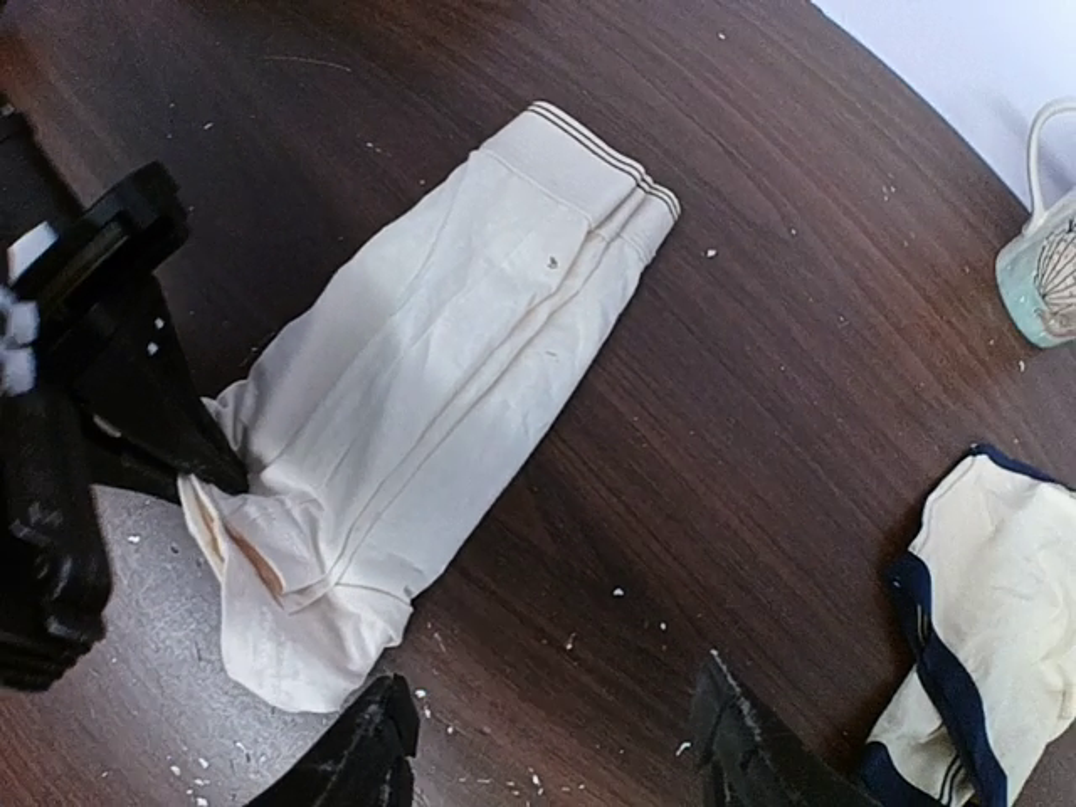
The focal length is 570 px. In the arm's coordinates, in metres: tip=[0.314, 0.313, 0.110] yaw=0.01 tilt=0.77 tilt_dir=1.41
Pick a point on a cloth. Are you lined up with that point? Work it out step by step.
Cloth: at (382, 421)
Where the gripper would land if it went straight down: (508, 652)
Error right in the image ≈ -0.043 m
Error up in the image ≈ 0.075 m
Image right, in the arm's axes = (cos(yaw), sin(yaw)) = (cos(0.01), sin(0.01)) = (1.000, 0.010)
Image up, in the arm's axes = (-sin(yaw), cos(yaw)) = (-0.010, 1.000)
Move = error right · image right + error up · image up = -0.043 · (1.000, 0.010) + 0.075 · (-0.010, 1.000) = (-0.044, 0.075) m
New position = tip + move = (0.314, 0.313) + (-0.044, 0.075) = (0.270, 0.388) m
Distance to move = √((-0.044)² + 0.075²) = 0.087 m
Lined up (within 0.02 m)? 0.087 ≥ 0.02, so no
